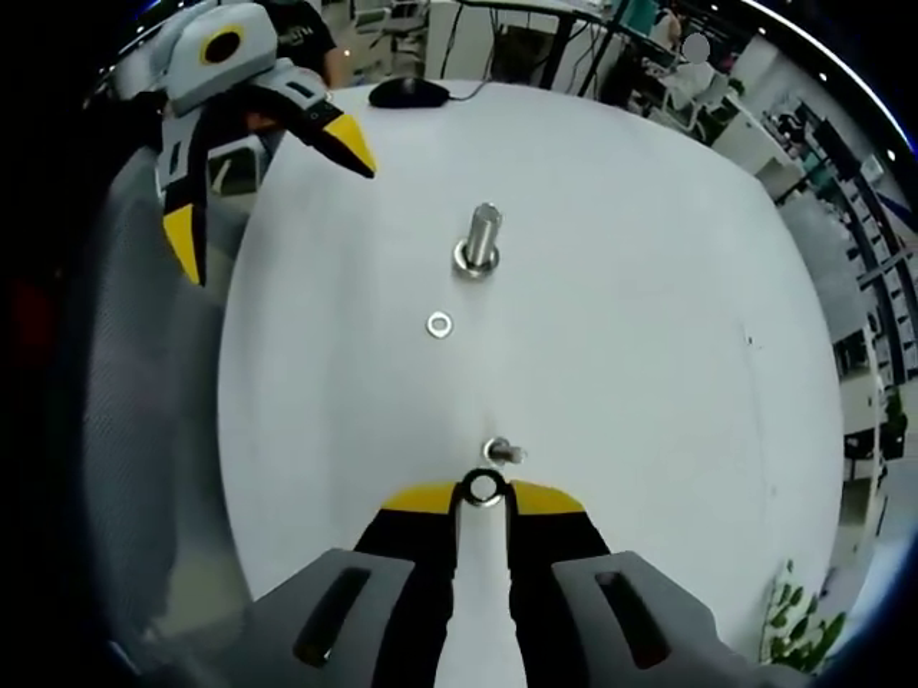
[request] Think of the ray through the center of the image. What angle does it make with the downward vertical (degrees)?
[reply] 18 deg
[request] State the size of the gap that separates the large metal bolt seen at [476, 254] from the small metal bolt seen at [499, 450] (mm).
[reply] 119 mm
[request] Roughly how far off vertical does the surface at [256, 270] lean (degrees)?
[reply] 90 deg
